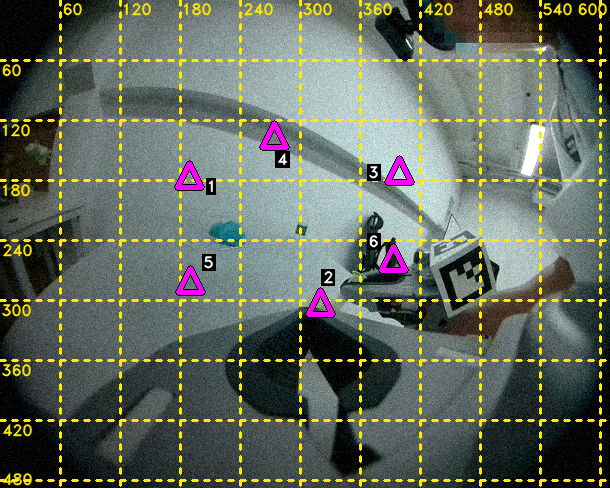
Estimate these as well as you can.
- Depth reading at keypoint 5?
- 297 mm
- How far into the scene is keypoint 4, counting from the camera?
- 816 mm
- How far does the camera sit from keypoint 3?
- 1210 mm
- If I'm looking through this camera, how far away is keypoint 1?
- 681 mm
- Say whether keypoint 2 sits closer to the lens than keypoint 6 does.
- yes
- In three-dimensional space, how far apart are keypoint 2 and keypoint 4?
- 1015 mm
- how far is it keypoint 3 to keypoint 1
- 1756 mm
